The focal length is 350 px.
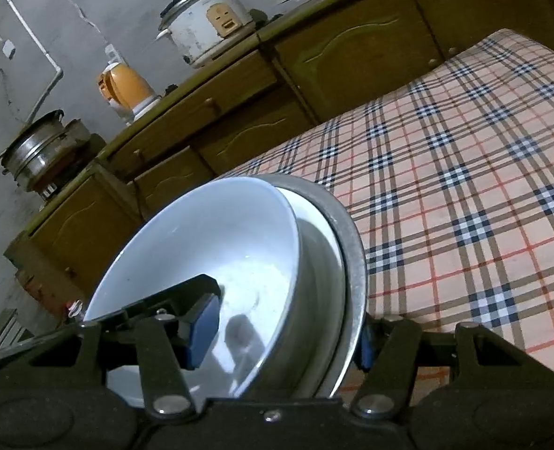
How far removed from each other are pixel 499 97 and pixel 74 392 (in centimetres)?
58.7

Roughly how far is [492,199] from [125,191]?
122.8 centimetres

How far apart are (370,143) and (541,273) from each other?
382 mm

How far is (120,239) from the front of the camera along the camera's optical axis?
4.162 feet

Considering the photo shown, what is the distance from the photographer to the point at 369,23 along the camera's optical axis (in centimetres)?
68.6

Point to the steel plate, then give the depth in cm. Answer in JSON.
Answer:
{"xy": [353, 237], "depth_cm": 12.5}

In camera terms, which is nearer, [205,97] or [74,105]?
[205,97]

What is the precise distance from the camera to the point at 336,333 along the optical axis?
0.105 meters

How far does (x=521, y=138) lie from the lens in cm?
35.3

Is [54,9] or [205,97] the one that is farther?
[54,9]

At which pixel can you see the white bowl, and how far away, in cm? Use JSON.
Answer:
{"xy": [215, 237], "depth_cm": 16.6}

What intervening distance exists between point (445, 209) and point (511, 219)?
0.082 m

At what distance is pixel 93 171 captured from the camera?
116.7cm

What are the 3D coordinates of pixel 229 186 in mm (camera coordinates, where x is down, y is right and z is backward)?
(-17, -20, -150)

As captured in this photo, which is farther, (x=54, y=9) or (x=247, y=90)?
(x=54, y=9)

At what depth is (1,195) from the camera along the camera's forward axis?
1732 millimetres

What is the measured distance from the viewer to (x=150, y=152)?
3.553ft

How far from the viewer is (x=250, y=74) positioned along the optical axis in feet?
2.717

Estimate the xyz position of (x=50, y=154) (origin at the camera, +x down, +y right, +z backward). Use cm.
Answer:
(-26.6, -87.0, -112.6)
